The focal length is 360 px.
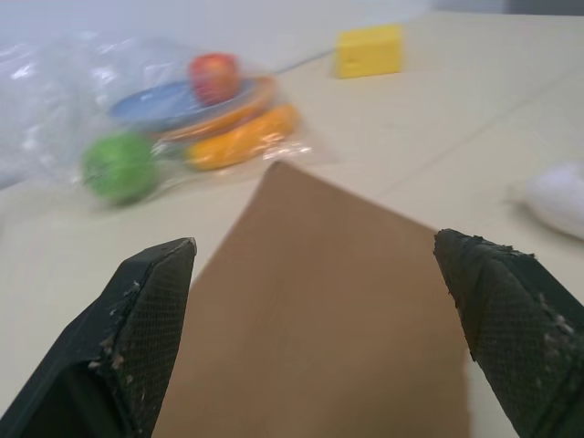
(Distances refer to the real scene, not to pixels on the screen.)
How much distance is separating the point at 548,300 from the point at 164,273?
0.074m

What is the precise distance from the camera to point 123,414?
6.1cm

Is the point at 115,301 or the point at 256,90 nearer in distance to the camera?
the point at 115,301

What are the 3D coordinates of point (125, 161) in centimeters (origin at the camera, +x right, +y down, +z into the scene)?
(-16.8, -5.9, 36.4)

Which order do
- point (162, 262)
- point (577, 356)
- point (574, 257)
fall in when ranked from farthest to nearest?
point (574, 257)
point (162, 262)
point (577, 356)

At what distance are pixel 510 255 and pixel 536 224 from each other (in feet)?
0.719

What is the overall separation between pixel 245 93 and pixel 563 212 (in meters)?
0.338

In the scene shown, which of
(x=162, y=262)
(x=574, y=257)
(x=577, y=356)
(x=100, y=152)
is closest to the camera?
(x=577, y=356)

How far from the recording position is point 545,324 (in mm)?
61

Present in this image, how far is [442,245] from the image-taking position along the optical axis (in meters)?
0.100

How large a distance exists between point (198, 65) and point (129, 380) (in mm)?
436

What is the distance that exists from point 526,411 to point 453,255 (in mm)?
37

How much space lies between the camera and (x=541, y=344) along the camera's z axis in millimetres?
62

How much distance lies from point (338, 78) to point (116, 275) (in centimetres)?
57.1

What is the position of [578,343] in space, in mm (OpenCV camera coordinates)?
(45, 19, 56)

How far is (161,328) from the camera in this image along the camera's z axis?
74 millimetres

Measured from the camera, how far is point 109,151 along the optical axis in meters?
0.361

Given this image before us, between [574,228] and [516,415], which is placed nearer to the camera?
[516,415]

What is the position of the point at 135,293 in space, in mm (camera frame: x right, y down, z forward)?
(-28, 13, 65)

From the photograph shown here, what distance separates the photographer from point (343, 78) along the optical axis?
0.574 metres

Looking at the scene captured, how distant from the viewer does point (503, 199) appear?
0.923ft

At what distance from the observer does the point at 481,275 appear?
7.8 cm

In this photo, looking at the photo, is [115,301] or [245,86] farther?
[245,86]
